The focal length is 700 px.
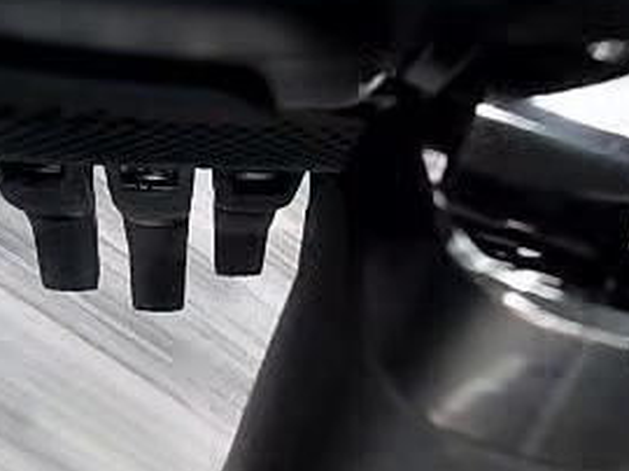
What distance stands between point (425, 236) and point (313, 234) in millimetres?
19

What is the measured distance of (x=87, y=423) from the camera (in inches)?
23.04

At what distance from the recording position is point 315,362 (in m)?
0.078

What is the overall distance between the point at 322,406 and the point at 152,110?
36 millimetres

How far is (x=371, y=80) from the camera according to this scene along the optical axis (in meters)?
0.069

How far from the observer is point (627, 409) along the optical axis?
0.067 meters

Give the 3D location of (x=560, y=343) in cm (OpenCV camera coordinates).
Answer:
(2.2, 1.0, 6.5)

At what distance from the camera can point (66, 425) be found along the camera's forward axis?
1.899 feet

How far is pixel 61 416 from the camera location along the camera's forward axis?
57.7 centimetres

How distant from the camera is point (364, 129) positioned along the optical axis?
3.05 inches

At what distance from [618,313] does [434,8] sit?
32mm

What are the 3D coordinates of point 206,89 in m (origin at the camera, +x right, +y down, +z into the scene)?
(-0.010, -0.014, 0.067)

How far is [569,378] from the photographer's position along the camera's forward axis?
0.216ft

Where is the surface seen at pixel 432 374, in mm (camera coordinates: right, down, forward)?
(11, 13, 68)

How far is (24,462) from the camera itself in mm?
568

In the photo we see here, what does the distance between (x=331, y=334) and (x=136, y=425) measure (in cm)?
57.2

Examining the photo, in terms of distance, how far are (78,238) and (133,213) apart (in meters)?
0.014

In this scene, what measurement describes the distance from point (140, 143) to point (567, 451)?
2.15 inches
